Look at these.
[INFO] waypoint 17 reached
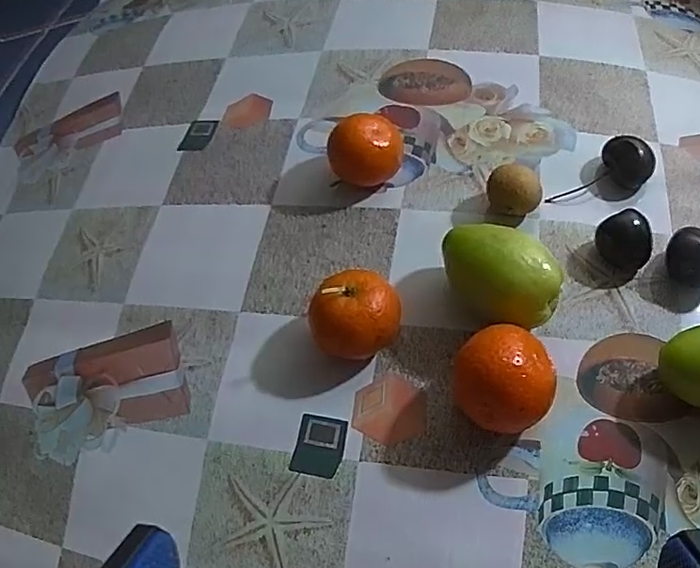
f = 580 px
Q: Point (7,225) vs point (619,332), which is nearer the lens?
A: point (619,332)
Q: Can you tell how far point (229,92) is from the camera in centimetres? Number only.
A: 34.8
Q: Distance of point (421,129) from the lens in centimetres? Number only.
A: 30.4
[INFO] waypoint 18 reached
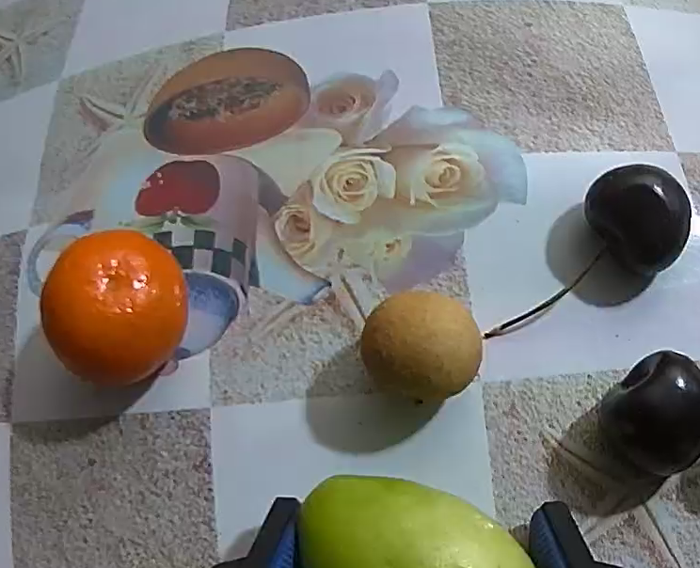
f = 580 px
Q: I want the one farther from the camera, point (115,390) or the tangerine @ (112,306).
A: point (115,390)
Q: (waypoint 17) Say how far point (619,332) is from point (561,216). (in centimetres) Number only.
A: 6.5
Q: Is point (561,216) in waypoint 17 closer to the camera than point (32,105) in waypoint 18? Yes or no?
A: No.
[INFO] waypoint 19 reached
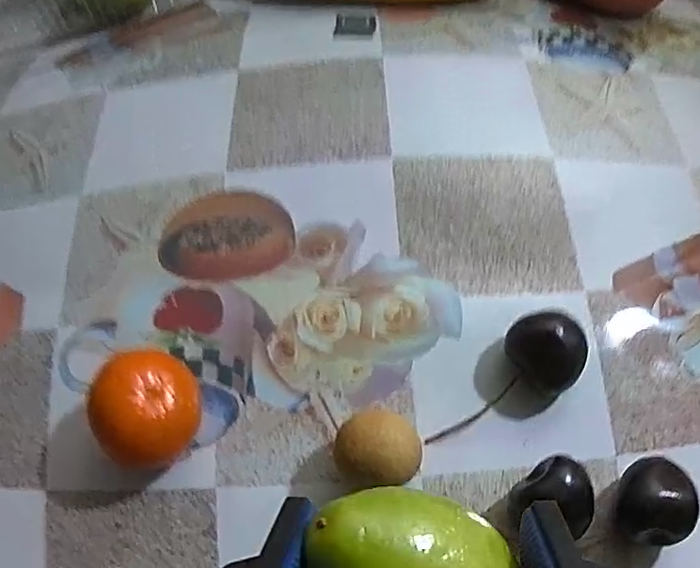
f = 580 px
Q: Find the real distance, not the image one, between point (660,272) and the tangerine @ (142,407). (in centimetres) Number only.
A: 19.1
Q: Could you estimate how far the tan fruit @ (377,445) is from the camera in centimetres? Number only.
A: 15.8
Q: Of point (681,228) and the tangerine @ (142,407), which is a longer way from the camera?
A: point (681,228)
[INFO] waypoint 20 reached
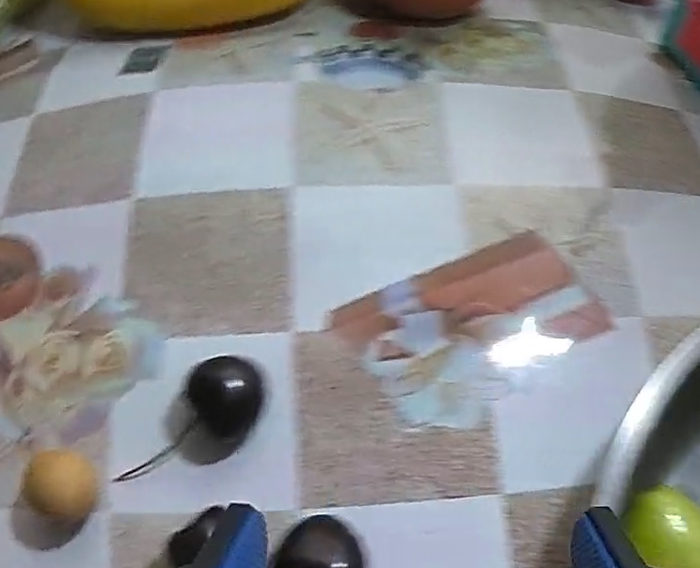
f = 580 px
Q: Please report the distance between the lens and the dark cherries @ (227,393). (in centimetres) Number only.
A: 17.4
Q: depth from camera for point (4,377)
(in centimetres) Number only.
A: 19.5
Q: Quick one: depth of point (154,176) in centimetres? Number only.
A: 23.4
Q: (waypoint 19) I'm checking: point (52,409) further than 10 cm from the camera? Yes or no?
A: Yes.
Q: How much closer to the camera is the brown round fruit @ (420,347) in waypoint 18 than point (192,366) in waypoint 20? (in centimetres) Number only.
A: 8.3
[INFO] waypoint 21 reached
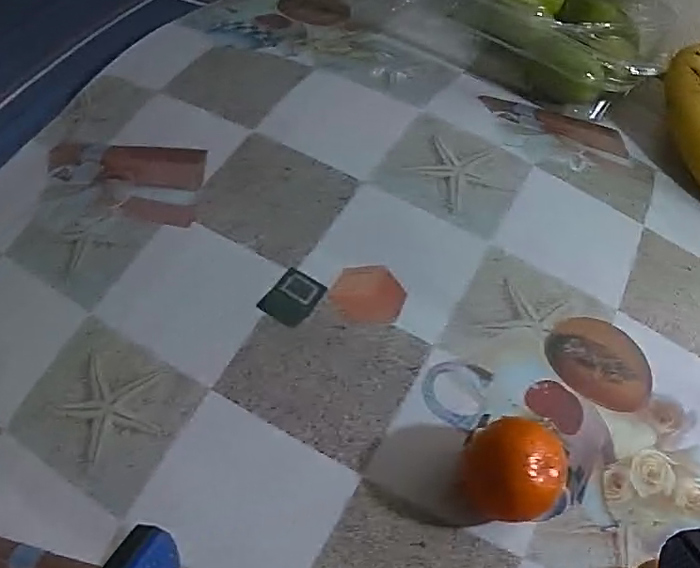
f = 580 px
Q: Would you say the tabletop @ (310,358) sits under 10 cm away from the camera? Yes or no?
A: No.
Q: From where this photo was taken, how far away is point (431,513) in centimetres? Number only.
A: 19.5
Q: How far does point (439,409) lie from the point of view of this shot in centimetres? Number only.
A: 21.8
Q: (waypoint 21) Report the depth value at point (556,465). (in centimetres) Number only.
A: 17.8
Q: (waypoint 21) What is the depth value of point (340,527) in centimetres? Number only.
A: 19.0
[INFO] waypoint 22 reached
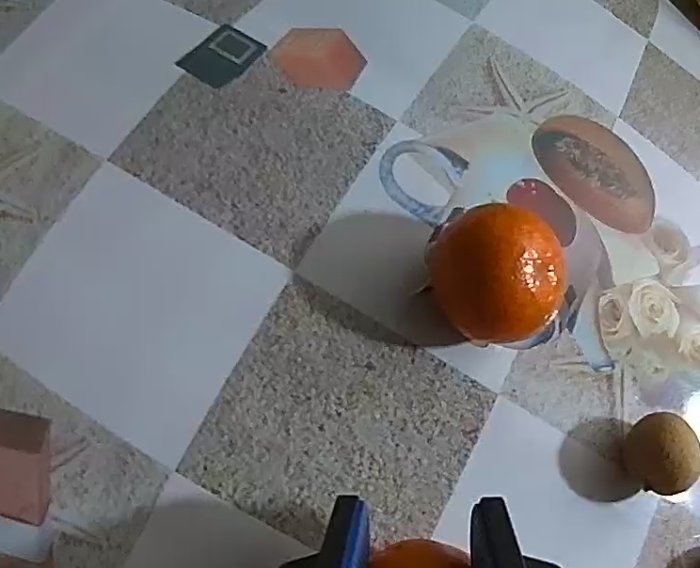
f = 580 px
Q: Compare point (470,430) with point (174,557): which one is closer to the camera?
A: point (174,557)
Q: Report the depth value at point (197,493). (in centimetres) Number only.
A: 13.4
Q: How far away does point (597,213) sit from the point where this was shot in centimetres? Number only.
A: 18.6
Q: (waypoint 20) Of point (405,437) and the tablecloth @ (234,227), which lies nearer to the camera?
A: point (405,437)
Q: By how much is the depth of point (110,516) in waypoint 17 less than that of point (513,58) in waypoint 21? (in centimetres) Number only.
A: 10.8
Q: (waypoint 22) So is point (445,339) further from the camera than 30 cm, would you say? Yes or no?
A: No.
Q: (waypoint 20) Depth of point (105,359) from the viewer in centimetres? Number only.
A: 19.8
